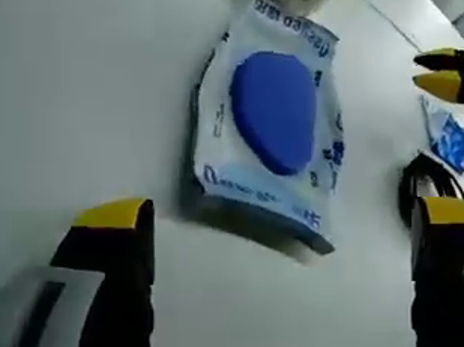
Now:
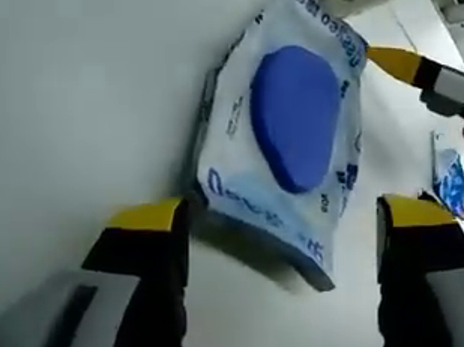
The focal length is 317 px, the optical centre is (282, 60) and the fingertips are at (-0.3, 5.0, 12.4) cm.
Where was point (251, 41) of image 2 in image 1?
[222, 58]
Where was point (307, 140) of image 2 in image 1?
[289, 128]
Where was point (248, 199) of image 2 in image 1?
[241, 184]
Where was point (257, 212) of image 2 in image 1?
[250, 193]
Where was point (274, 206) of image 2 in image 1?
[265, 187]
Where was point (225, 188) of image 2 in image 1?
[219, 178]
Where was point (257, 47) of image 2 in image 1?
[228, 61]
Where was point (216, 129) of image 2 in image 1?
[204, 134]
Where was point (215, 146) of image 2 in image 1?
[205, 147]
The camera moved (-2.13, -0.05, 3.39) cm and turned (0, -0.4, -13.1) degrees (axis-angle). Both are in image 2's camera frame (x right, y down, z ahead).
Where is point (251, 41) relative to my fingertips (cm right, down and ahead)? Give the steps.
Match in image 1: (222, 58)
Lens distortion: small
With the camera's turn undone = (222, 58) rotated by (0, 0.4, 13.1) degrees = (226, 45)
Disparity in x = 226 − 251 = -25 px
Pixels from centre = 226 − 282 = -56 px
Depth = (focal length × move right − pixels from centre × move ahead) / disparity = (317 × (-2.13) − (-56) × 3.39) / (-25) = (-675.21 − (-189.84)) / (-25) = -485.37 / (-25) = 19.4 cm
Right of the camera = (x − centre x) × depth / focal length = (251 − 282) × 19.4 / 317 = -1.9 cm
Down from the camera = (y − centre y) × depth / focal length = (41 − 60) × 19.4 / 317 = -1.2 cm
Offset = (right, down, depth) − fingertips = (-1.9, -1.2, 19.4) − (-0.3, 5.0, 12.4) = (-1.6, -6.2, 7.0) cm
Between the fingers? no
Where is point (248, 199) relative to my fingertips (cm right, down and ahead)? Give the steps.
Match in image 1: (241, 184)
Lens distortion: significant, but it mostly cancels in the depth
With the camera's turn undone = (241, 184) rotated by (0, 0.4, 13.1) degrees = (216, 172)
Disparity in x = 216 − 248 = -32 px
Pixels from centre = 216 − 282 = -66 px
Depth = (focal length × move right − pixels from centre × move ahead) / disparity = (317 × (-2.13) − (-66) × 3.39) / (-32) = (-675.21 − (-223.74)) / (-32) = -451.47 / (-32) = 14.1 cm
Right of the camera ≈ -1.6 cm
Down from the camera ≈ 6.6 cm
Offset = (right, down, depth) − fingertips = (-1.6, 6.6, 14.1) − (-0.3, 5.0, 12.4) = (-1.3, 1.6, 1.7) cm
Between the fingers? no
